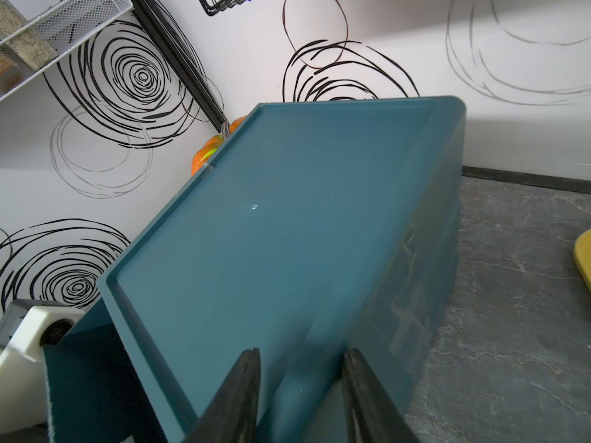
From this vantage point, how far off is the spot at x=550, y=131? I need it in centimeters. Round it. 30 centimeters.
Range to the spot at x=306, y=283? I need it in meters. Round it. 0.12 meters.
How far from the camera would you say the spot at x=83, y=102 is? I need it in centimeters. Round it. 55 centimeters.
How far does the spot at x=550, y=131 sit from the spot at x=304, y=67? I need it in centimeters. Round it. 37 centimeters.
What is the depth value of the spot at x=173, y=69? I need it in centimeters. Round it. 65 centimeters.
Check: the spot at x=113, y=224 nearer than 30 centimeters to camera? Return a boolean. False
